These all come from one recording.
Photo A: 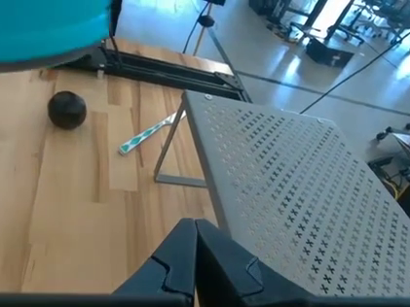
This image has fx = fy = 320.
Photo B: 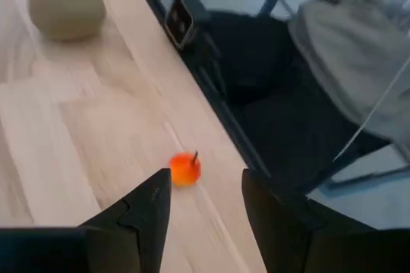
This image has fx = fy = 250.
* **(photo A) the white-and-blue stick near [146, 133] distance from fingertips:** 44.1 cm.
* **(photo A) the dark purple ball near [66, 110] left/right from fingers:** Left by 16.1 cm.
